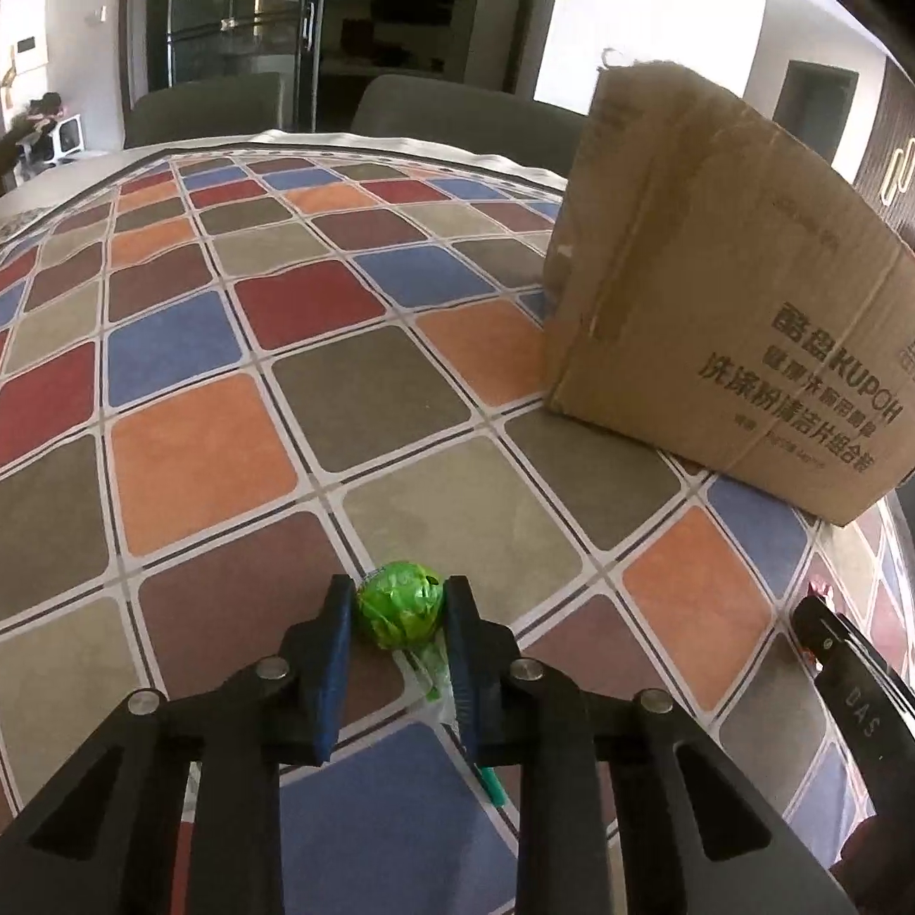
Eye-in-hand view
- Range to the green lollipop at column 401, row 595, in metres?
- 0.108 m
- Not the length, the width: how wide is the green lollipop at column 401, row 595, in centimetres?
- 2.2 cm
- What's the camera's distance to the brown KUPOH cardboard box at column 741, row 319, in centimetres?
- 11.0 cm
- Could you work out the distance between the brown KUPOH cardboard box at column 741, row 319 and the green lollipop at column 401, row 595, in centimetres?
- 14.9 cm
